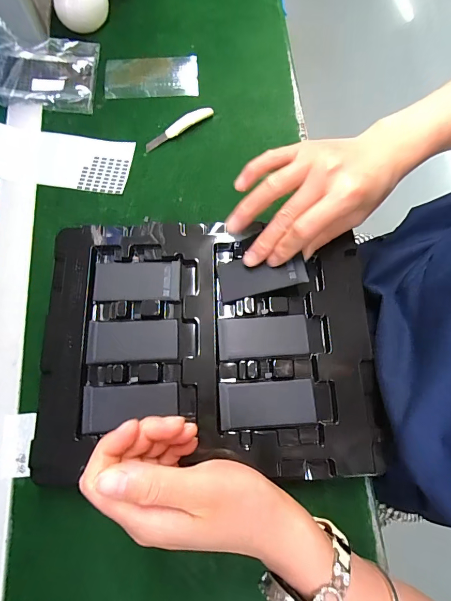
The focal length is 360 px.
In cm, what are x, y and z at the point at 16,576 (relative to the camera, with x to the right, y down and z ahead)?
(-16.3, 21.6, 27.8)

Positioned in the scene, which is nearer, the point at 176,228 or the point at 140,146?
the point at 176,228

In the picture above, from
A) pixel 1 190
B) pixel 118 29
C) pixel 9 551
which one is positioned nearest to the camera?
pixel 9 551

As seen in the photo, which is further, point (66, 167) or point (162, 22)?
point (162, 22)

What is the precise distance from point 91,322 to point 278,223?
0.592 ft

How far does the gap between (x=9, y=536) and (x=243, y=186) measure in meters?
0.341

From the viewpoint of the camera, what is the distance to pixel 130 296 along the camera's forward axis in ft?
1.037

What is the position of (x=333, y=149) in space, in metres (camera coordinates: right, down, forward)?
(0.088, -0.122, 0.288)

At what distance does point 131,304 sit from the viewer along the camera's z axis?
31.3cm

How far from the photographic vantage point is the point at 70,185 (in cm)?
38.2

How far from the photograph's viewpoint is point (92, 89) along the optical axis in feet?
1.355

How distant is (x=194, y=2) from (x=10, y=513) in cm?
61.6

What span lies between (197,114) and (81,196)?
0.516ft

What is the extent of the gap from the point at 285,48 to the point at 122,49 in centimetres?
19.9

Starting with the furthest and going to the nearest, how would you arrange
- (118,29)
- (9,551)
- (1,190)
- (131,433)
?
1. (118,29)
2. (1,190)
3. (9,551)
4. (131,433)

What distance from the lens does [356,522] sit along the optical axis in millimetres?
289

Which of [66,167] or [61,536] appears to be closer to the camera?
[61,536]

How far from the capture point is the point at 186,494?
194 mm

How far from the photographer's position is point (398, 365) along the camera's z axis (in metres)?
0.272

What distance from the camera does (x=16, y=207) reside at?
37.4 centimetres

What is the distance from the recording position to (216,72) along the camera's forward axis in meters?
0.437

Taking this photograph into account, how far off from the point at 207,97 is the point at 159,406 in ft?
1.164

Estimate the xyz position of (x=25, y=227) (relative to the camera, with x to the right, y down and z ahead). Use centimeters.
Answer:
(-20.7, -7.6, 36.8)
